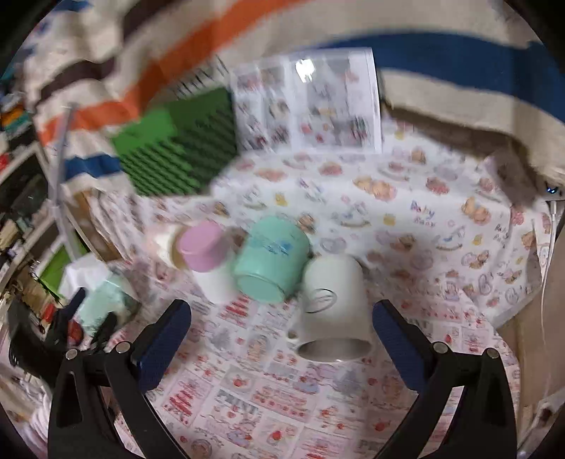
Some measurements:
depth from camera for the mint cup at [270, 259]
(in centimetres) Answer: roughly 25.7 centimetres
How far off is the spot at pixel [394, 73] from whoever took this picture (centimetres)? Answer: roughly 19.2 centimetres
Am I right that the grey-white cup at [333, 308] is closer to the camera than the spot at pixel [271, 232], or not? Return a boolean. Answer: true
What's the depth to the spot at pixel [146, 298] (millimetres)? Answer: roughly 341 millimetres
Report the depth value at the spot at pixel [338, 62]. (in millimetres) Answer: roughly 229 millimetres
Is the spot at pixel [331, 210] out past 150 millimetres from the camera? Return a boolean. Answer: true
